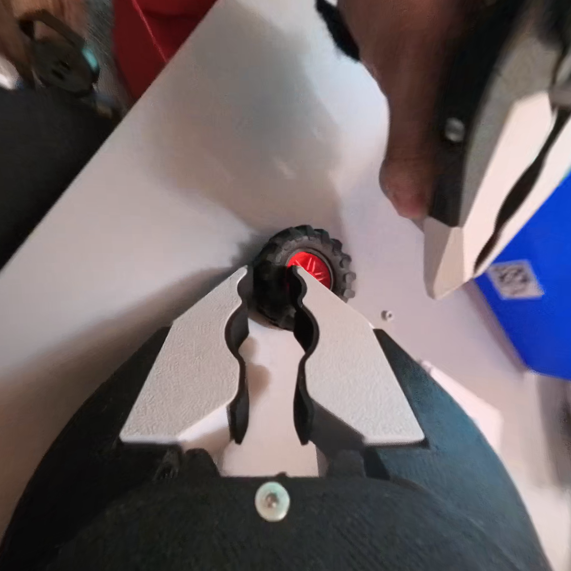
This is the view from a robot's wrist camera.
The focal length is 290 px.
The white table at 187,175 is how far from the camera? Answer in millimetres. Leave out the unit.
151
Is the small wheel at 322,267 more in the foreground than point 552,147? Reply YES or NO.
NO.
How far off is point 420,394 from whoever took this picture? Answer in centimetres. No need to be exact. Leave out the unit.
7
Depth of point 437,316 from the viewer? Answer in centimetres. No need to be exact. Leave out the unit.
26
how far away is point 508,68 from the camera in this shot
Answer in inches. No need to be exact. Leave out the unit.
3
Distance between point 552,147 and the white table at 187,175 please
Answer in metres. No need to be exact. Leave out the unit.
0.15
